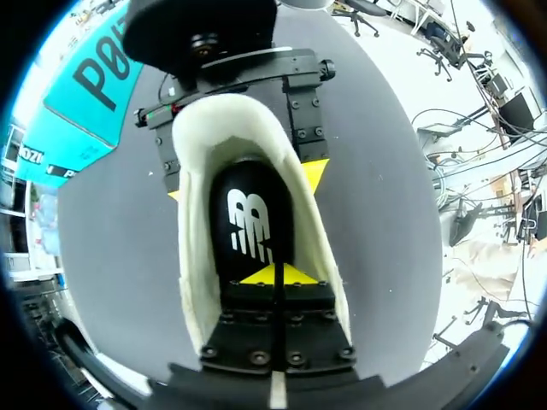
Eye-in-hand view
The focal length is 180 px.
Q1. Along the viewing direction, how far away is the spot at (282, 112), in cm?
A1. 18.3

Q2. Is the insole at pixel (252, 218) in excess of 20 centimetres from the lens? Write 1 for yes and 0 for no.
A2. 0

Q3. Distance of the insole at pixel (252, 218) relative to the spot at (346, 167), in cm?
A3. 11.4

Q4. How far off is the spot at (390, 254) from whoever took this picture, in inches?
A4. 6.6

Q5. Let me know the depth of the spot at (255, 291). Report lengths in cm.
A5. 7.8

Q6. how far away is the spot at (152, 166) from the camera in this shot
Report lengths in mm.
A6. 171

